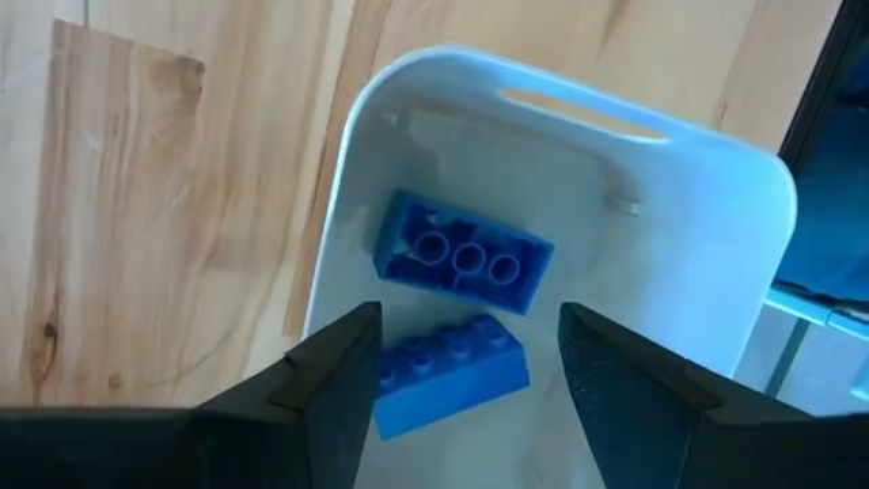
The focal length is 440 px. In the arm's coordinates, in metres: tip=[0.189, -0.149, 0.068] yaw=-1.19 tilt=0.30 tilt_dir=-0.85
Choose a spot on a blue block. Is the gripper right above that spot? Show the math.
Blue block: at (448, 251)
Spot straight below the gripper: (420, 261)
Offset right in the image ≈ 0.011 m
Offset up in the image ≈ 0.003 m
Image right, in the arm's axes = (cos(yaw), sin(yaw)) = (cos(-1.19), sin(-1.19)) = (0.372, -0.928)
Image up, in the arm's axes = (-sin(yaw), cos(yaw)) = (0.928, 0.372)
Move = offset right · image right + offset up · image up = 0.011 · (0.372, -0.928) + 0.003 · (0.928, 0.372) = (0.007, -0.009) m
Goal = tip + move = (0.189, -0.149) + (0.007, -0.009) = (0.196, -0.158) m
Length of the move = √(0.007² + (-0.009)²) = 0.011 m
Lined up (within 0.02 m)? 0.011 < 0.02, so yes
